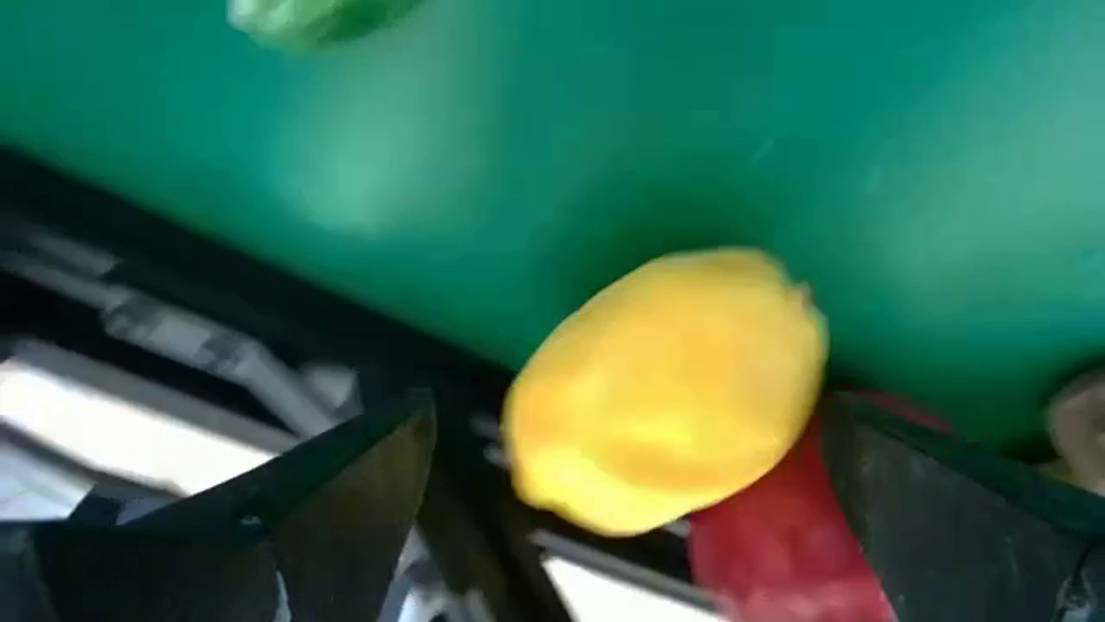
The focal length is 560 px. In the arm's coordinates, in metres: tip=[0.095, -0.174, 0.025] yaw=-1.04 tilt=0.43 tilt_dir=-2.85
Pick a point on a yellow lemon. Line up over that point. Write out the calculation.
Yellow lemon: pixel (669, 386)
Where the gripper would land: (609, 413)
Offset right in the picture: about 0.011 m
Offset up in the picture: about 0.006 m
Picture right, in the arm's axes = (cos(yaw), sin(yaw)) = (cos(-1.04), sin(-1.04)) = (0.506, -0.862)
Picture up, in the arm's axes = (-sin(yaw), cos(yaw)) = (0.862, 0.506)
Move = offset right * picture right + offset up * picture up = 0.011 * (0.506, -0.862) + 0.006 * (0.862, 0.506) = (0.011, -0.006) m
Target = tip + move = (0.095, -0.174) + (0.011, -0.006) = (0.106, -0.180) m
Distance to move = sqrt(0.011^2 + (-0.006)^2) = 0.013 m
Lined up already (within 0.02 m)? 0.013 < 0.02, so yes
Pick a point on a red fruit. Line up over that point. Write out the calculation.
Red fruit: pixel (781, 526)
Where the gripper would land: (609, 413)
Offset right in the picture: about 0.037 m
Offset up in the picture: about -0.023 m
Picture right, in the arm's axes = (cos(yaw), sin(yaw)) = (cos(-1.04), sin(-1.04)) = (0.506, -0.862)
Picture up, in the arm's axes = (-sin(yaw), cos(yaw)) = (0.862, 0.506)
Move = offset right * picture right + offset up * picture up = 0.037 * (0.506, -0.862) + (-0.023) * (0.862, 0.506) = (-0.001, -0.044) m
Target = tip + move = (0.095, -0.174) + (-0.001, -0.044) = (0.094, -0.218) m
Distance to move = sqrt((-0.001)^2 + (-0.044)^2) = 0.044 m
Lined up already (within 0.02 m)? 0.044 >= 0.02, so no
